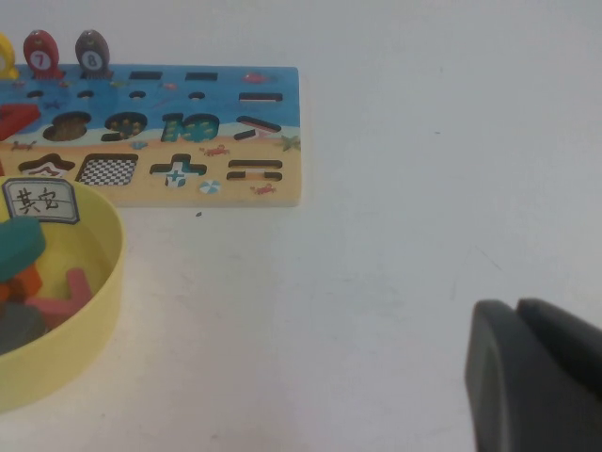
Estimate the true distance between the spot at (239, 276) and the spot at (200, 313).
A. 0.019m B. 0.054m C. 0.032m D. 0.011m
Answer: C
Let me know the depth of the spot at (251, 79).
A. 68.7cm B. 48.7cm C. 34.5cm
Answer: B
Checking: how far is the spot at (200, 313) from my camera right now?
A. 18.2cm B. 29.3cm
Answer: B
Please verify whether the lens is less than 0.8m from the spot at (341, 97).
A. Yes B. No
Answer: A
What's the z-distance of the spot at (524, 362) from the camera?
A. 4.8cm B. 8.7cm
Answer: B
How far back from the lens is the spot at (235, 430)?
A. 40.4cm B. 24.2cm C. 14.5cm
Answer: B
